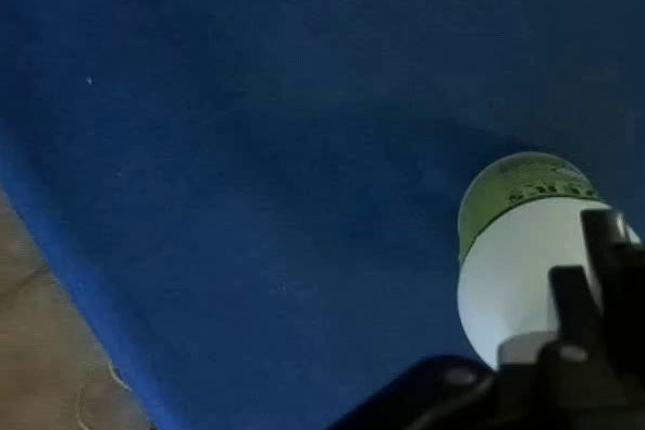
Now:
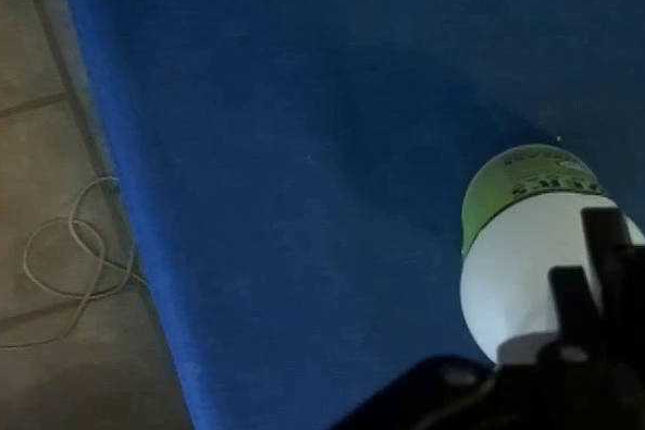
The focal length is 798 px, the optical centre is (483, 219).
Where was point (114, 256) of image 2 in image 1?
hidden
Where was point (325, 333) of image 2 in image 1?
out of view
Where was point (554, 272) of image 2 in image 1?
on the gripper
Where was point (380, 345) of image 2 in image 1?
out of view
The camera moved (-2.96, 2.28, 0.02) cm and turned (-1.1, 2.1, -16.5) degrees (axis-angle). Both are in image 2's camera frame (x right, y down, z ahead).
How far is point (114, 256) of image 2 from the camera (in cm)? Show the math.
Match in image 1: hidden, so can't triangulate
Depth ≈ 119.9 cm
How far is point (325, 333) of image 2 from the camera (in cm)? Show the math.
Match in image 1: out of view, so can't triangulate
Depth ≈ 38.7 cm
